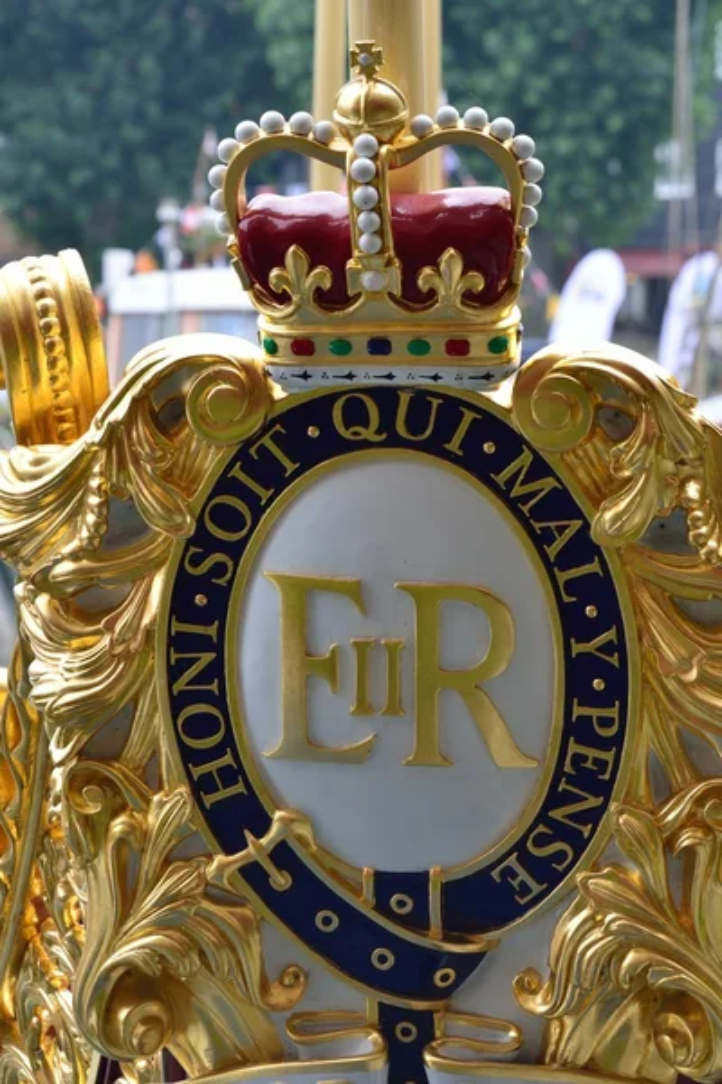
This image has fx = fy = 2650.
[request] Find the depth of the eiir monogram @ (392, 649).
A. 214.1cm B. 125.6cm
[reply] A
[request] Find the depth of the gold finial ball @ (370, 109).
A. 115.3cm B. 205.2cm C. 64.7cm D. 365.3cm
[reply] B
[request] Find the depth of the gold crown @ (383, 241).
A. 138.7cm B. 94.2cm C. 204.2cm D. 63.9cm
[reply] C
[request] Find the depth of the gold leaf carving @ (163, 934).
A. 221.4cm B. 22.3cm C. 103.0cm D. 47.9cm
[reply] A
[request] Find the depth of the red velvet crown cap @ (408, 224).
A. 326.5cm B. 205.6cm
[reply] B
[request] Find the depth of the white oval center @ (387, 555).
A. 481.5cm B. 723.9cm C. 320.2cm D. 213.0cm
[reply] D
